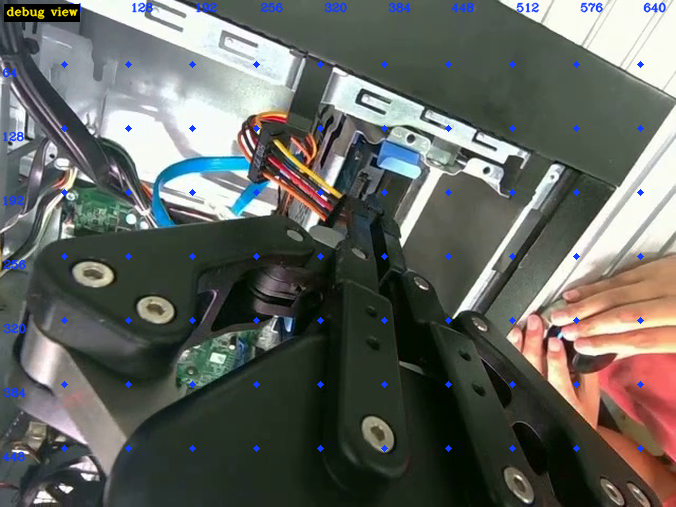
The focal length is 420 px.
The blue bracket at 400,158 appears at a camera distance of 16.3 cm.
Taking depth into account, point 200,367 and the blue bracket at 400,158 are 31.4 cm apart.
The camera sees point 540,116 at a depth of 14.7 cm.
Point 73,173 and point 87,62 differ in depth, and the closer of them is point 87,62.
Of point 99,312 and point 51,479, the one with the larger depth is point 51,479.
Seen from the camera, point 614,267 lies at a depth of 41.3 cm.
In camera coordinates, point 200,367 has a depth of 39.6 cm.
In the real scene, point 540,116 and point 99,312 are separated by 14.9 cm, point to point.
